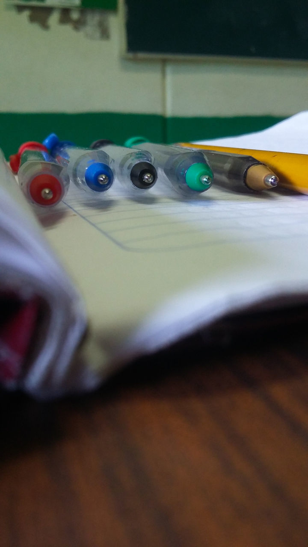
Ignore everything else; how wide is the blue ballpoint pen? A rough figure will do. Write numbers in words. One centimetre.
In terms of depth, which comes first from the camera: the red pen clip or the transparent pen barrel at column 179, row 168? The transparent pen barrel.
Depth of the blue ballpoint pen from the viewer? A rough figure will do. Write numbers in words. Sixteen centimetres.
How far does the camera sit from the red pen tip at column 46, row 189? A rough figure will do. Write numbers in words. Fourteen centimetres.
